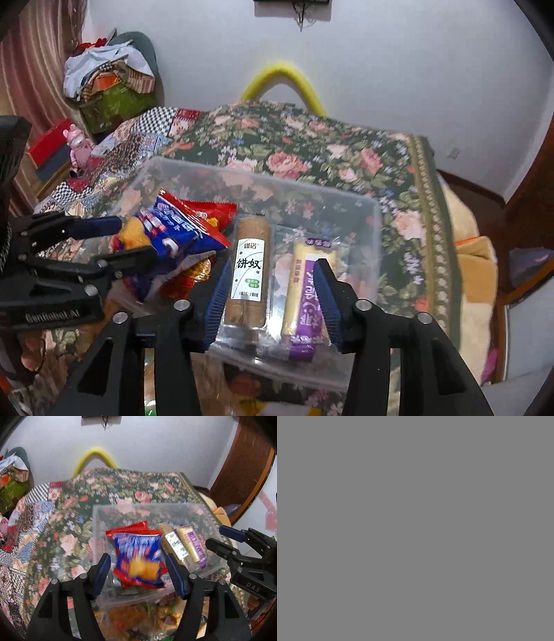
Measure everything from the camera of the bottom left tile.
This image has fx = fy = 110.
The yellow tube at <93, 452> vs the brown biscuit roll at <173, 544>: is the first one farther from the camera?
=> Yes.
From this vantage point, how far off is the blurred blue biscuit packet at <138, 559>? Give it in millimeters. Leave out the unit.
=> 142
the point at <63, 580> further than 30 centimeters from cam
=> No.
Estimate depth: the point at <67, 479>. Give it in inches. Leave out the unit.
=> 39.3
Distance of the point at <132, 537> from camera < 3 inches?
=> No.
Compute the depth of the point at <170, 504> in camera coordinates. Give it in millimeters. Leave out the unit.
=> 210
